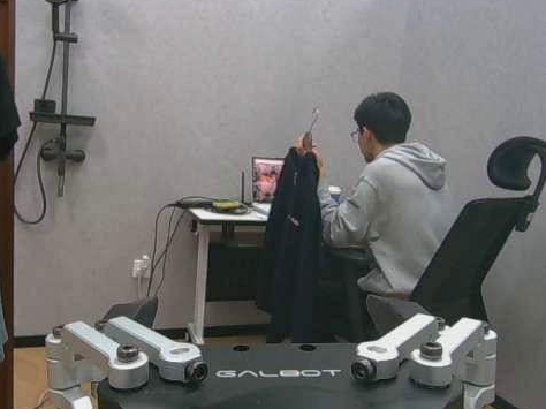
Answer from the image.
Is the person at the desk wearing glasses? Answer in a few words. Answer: Yes, they are.
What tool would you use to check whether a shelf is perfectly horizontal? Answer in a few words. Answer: A spirit level.
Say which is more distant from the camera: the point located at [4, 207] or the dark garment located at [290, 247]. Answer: The dark garment is farther.
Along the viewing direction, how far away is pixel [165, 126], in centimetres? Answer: Roughly 224 centimeters.
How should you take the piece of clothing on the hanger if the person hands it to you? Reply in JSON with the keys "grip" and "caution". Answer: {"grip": "Close your gripper gently on the hanger's hook or neck, clear of the person's fingers", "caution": "Wait for the person to let go, and keep the cloth level so it doesn't slip off"}
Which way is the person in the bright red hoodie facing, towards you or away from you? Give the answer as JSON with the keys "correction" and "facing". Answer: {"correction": "The hoodie is grey, not bright red", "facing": "mostly away from you"}
